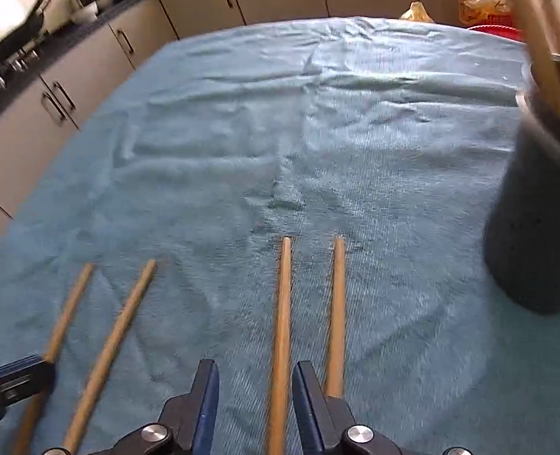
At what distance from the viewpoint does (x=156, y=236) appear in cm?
21.3

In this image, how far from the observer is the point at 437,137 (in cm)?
21.8

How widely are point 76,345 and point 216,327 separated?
99 millimetres

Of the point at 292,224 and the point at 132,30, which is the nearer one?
the point at 292,224

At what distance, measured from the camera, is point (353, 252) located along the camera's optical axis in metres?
0.175

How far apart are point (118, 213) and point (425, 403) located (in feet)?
0.782

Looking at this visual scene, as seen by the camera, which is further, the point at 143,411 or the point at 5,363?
the point at 5,363

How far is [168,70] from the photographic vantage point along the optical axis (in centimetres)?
40.5

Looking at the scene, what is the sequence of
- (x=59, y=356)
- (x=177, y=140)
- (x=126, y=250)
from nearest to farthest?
(x=59, y=356)
(x=126, y=250)
(x=177, y=140)

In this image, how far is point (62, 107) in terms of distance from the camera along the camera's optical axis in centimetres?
88.1

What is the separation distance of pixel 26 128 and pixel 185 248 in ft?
3.133

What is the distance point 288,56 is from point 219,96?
9.8 cm

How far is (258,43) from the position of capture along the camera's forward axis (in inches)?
15.37

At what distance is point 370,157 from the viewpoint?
0.216 m

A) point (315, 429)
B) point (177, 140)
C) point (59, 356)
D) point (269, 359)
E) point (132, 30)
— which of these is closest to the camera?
point (315, 429)

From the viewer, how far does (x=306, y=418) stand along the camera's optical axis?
8.4cm

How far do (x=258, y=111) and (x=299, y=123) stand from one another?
4.5 centimetres

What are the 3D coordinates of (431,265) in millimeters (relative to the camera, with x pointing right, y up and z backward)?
(79, -17, -161)

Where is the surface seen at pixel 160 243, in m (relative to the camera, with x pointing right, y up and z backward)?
(-0.078, -0.009, -0.208)

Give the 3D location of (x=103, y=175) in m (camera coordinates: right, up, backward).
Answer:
(-0.161, 0.054, -0.277)

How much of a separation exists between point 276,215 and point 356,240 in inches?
1.99

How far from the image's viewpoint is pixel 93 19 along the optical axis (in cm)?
100.3

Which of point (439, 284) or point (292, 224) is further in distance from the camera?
point (292, 224)
